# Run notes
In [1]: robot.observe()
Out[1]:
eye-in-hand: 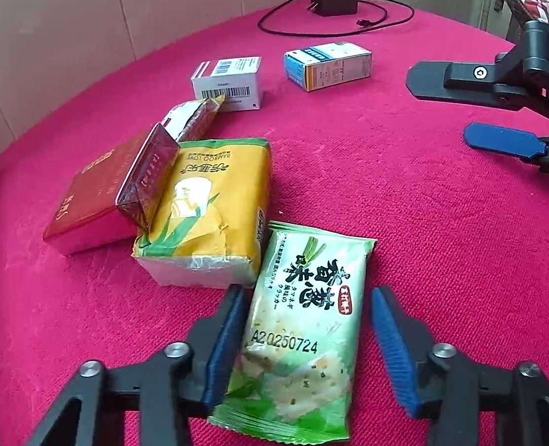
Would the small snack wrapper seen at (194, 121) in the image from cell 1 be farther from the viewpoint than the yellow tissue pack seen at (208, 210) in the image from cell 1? Yes
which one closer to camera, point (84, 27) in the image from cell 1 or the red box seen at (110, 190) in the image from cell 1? The red box seen at (110, 190) in the image from cell 1
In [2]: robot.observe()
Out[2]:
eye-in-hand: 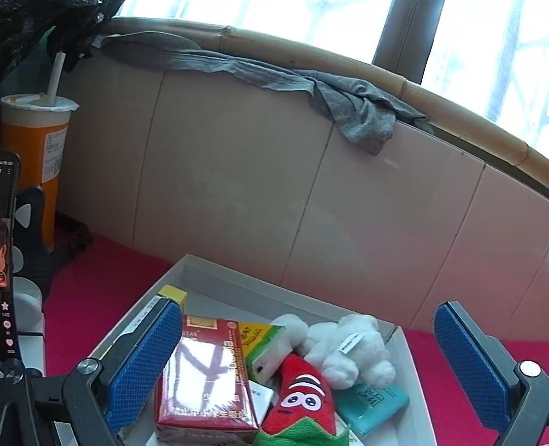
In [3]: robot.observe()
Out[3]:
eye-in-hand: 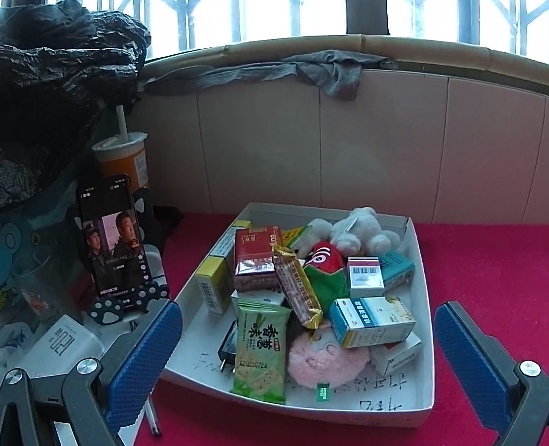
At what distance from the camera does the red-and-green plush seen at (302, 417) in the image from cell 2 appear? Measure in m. 0.139 metres
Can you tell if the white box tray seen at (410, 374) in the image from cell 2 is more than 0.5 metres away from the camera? No
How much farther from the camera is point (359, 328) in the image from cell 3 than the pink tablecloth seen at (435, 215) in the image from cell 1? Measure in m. 0.077 metres
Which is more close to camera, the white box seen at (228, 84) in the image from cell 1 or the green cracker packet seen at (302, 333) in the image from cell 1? The green cracker packet
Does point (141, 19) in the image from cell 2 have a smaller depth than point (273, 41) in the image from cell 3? Yes
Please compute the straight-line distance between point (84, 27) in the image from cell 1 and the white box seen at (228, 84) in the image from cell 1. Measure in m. 0.259 metres
